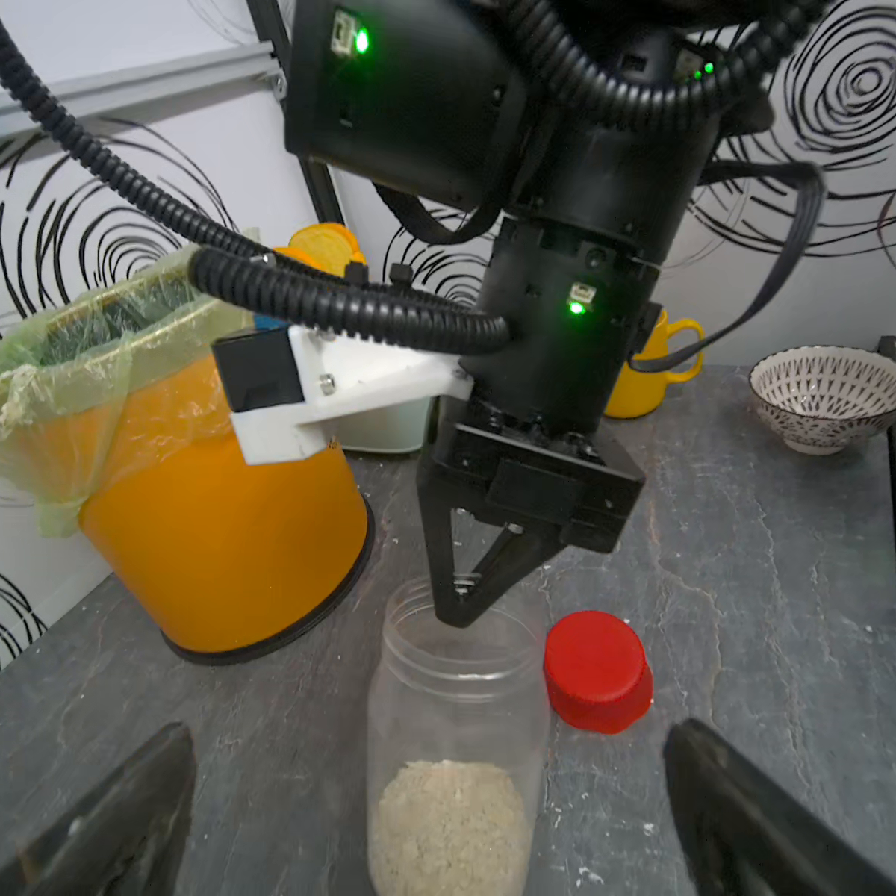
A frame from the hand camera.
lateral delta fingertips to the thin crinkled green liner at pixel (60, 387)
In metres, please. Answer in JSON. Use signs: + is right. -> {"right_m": -0.218}
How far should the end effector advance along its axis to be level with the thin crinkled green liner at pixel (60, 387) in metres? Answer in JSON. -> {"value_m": 0.218}
